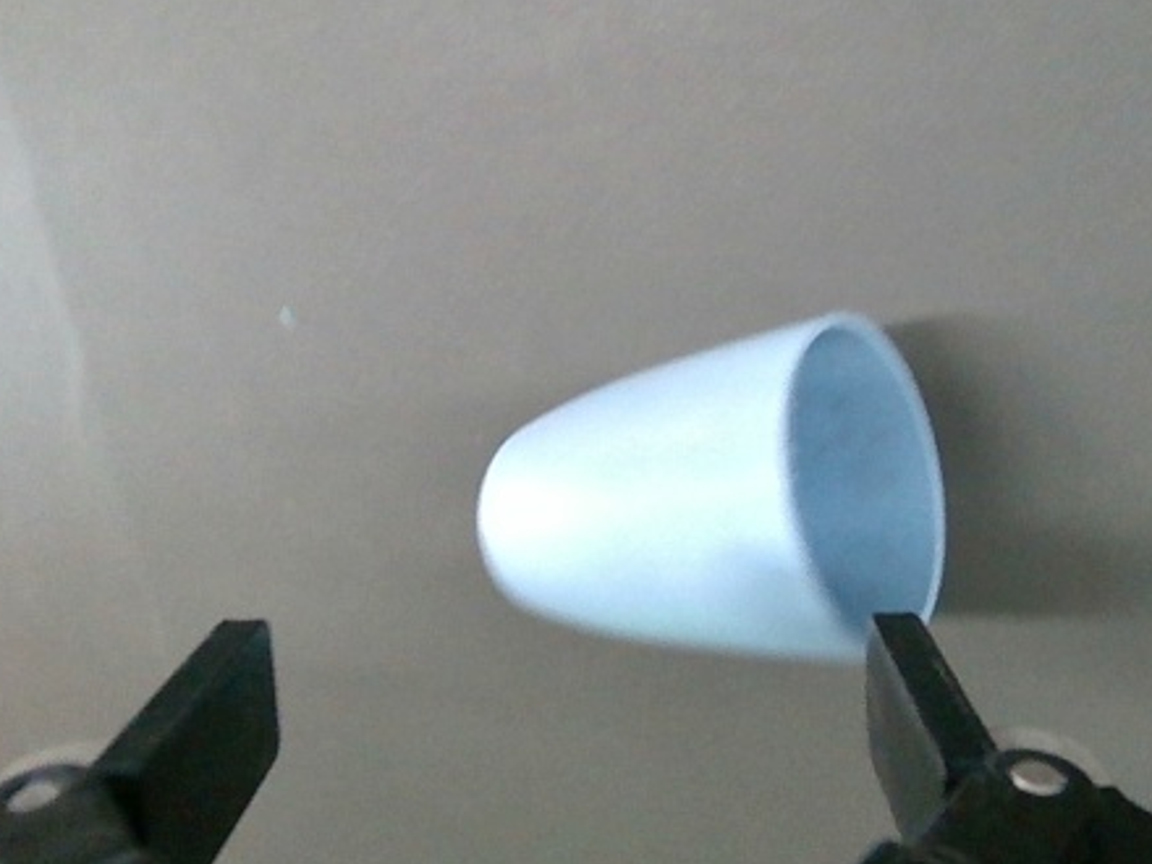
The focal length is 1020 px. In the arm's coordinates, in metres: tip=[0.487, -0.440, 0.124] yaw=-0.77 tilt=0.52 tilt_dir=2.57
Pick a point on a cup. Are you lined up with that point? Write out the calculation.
Cup: at (710, 493)
Going straight down, the gripper lands at: (721, 552)
Gap right in the image ≈ -0.003 m
Gap up in the image ≈ 0.012 m
Image right, in the arm's axes = (cos(yaw), sin(yaw)) = (cos(-0.77), sin(-0.77)) = (0.718, -0.696)
Image up, in the arm's axes = (-sin(yaw), cos(yaw)) = (0.696, 0.718)
Move = gap right × image right + gap up × image up = -0.003 × (0.718, -0.696) + 0.012 × (0.696, 0.718) = (0.006, 0.011) m
Goal = tip + move = (0.487, -0.440) + (0.006, 0.011) = (0.493, -0.429) m
Distance to move = √(0.006² + 0.011²) = 0.013 m
Lined up (within 0.02 m)? 0.013 < 0.02, so yes
